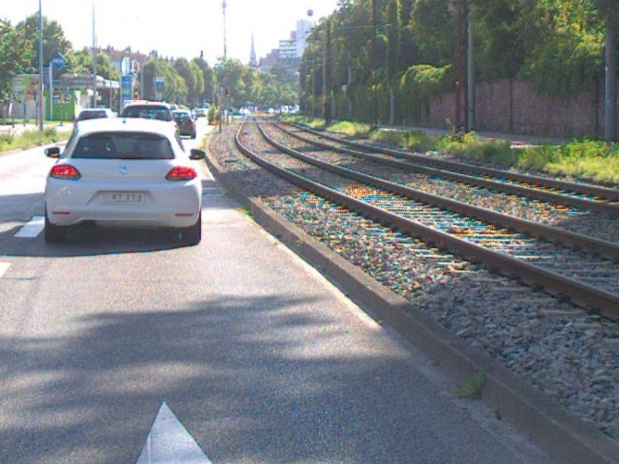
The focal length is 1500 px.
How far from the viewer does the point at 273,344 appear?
950cm

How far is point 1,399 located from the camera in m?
7.59

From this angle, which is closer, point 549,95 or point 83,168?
point 83,168

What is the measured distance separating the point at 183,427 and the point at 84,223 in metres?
9.59

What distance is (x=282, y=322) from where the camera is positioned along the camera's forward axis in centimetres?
1041

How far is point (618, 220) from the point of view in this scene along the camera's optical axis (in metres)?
17.5

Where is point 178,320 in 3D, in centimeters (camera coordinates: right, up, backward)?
(-91, -59, -1035)

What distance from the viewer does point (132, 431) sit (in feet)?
22.3

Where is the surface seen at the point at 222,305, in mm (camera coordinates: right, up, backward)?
(-654, -520, -11248)

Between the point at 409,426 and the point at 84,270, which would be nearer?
the point at 409,426

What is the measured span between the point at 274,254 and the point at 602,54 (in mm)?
36192

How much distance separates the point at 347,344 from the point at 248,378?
3.77ft

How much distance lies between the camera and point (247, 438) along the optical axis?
22.3 feet

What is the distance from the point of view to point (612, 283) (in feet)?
38.5

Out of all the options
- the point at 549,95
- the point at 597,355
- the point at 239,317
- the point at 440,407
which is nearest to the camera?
the point at 440,407

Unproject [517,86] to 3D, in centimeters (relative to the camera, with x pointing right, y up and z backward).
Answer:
(894, 602, -6549)

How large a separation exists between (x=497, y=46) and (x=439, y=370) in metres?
61.1

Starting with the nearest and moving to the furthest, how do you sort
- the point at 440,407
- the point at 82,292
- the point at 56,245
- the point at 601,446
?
the point at 601,446
the point at 440,407
the point at 82,292
the point at 56,245

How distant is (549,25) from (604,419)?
55.8m

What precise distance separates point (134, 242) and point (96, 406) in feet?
28.9

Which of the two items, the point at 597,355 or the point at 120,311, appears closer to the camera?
the point at 597,355

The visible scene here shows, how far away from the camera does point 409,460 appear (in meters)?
6.58

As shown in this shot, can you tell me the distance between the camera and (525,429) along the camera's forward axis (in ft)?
23.5
